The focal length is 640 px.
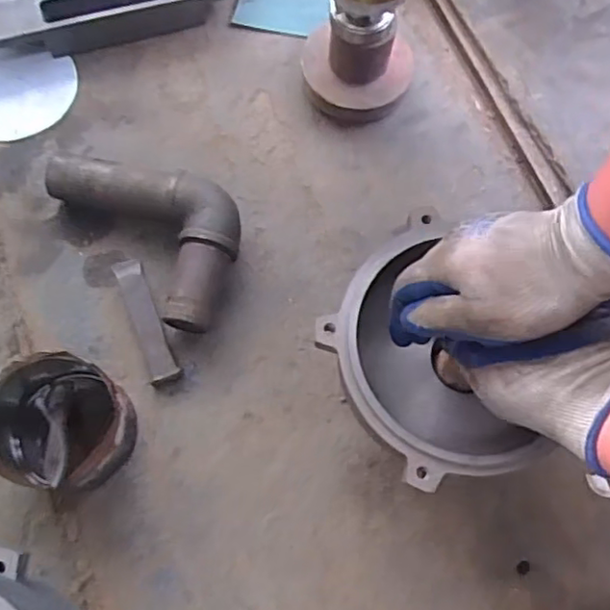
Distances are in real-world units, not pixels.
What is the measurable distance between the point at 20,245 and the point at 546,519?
0.546 m

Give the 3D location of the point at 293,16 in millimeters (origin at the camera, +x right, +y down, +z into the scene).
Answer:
(-12, -323, 715)

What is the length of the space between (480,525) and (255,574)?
194mm

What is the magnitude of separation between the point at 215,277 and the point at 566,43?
471 mm

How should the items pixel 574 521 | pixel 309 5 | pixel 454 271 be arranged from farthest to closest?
pixel 309 5, pixel 574 521, pixel 454 271

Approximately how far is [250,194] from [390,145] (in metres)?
0.157

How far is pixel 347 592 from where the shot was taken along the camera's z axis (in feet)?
1.719

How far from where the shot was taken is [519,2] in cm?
71.3

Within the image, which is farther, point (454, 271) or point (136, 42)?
point (136, 42)

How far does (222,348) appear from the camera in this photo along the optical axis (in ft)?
1.938

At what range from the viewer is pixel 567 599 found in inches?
21.04

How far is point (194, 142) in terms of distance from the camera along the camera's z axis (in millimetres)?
657

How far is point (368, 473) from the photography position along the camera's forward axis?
0.557 meters

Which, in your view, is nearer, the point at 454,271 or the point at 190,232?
the point at 454,271

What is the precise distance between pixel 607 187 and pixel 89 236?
463 millimetres

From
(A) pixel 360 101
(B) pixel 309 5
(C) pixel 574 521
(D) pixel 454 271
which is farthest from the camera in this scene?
(B) pixel 309 5

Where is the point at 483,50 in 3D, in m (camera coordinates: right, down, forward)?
(0.196, -0.280, 0.702)

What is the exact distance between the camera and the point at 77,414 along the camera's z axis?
1.820ft

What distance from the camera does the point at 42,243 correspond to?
2.032 feet

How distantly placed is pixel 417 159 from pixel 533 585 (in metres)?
0.415

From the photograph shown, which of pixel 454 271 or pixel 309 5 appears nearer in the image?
pixel 454 271

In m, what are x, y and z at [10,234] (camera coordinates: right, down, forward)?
(-0.289, -0.069, 0.624)

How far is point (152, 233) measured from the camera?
0.613 m
